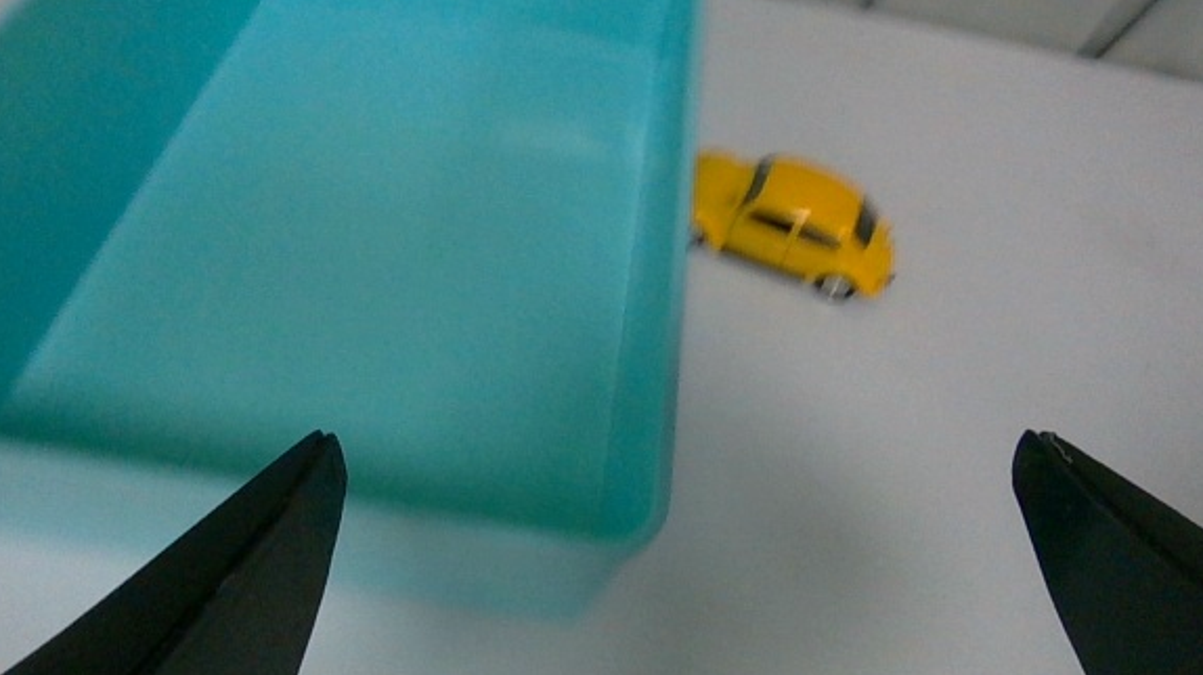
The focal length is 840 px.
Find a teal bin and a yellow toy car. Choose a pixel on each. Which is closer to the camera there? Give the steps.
Teal bin: pixel (325, 149), depth ≈ 39.3 cm
Yellow toy car: pixel (782, 212), depth ≈ 35.7 cm
Depths: 35.7 < 39.3
Closer: yellow toy car
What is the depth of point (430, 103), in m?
0.419
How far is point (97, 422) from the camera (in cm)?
30.3
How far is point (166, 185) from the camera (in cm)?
36.9
